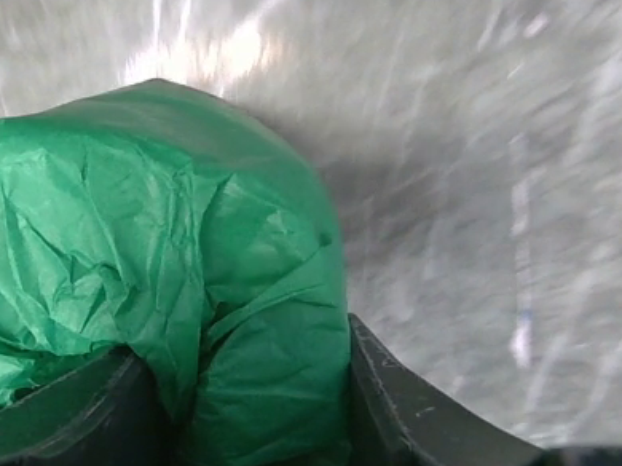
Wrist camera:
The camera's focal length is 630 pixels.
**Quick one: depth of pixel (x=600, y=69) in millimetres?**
268

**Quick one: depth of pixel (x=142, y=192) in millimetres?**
119

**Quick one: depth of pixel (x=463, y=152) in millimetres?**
275

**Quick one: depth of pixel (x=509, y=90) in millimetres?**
270

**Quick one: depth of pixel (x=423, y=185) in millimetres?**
278

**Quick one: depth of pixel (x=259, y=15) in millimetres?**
265

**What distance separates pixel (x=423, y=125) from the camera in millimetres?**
273

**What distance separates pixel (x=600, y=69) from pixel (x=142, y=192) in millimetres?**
222

